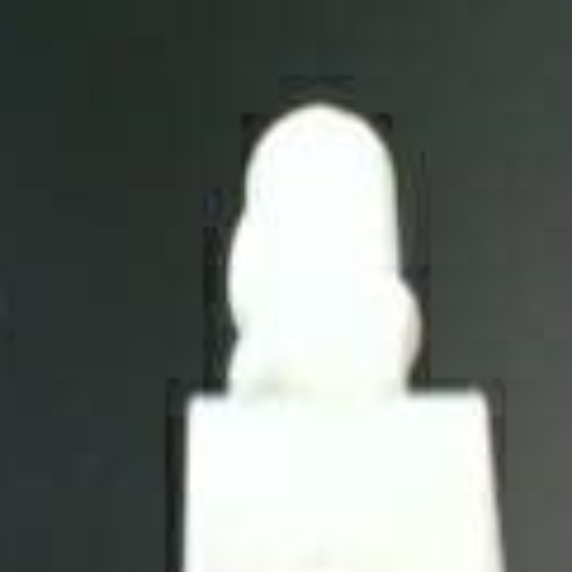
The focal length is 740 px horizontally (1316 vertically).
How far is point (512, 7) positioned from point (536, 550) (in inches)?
3.87

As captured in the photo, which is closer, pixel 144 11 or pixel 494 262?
pixel 494 262

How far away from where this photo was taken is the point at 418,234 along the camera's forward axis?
0.660 ft

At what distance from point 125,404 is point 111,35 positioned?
0.228 ft

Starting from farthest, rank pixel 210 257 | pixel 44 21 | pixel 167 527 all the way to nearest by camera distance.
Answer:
pixel 44 21 → pixel 210 257 → pixel 167 527

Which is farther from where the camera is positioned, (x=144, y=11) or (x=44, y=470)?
(x=144, y=11)

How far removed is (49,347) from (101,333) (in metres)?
0.013

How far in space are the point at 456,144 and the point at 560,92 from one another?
33 millimetres

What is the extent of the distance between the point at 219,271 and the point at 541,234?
8.7 centimetres

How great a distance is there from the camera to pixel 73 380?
0.607 ft

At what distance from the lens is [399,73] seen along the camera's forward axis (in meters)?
0.219

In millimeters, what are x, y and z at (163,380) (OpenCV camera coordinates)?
(-31, 13, 185)

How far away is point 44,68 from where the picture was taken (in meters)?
0.216

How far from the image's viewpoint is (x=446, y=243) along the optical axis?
201 mm

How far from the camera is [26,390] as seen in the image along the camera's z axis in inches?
7.23

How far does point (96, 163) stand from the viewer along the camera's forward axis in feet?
0.675

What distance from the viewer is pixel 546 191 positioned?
0.207 meters

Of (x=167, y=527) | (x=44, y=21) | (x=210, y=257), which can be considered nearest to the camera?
(x=167, y=527)

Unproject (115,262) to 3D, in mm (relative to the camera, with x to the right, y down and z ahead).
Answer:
(-45, -3, 196)

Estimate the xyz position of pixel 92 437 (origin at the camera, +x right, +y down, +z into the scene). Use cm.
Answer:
(-4.7, 2.1, 18.0)

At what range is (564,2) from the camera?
228 mm

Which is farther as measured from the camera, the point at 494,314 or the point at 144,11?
the point at 144,11

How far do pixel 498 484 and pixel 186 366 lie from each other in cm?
7.8
